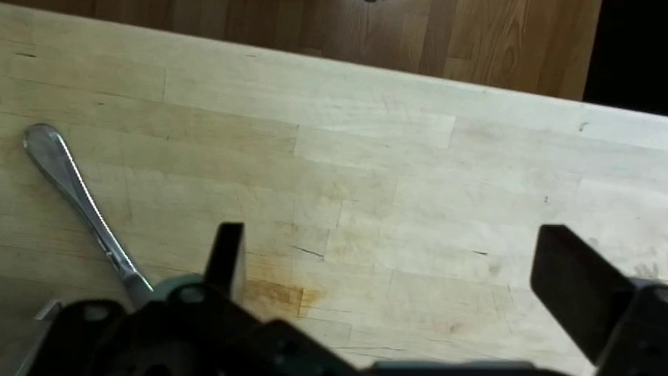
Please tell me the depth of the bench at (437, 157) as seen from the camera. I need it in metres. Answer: 0.377 meters.
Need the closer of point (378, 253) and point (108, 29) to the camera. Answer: Point (108, 29) is nearer.
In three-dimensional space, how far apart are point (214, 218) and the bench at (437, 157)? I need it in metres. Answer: I get 0.159 meters.
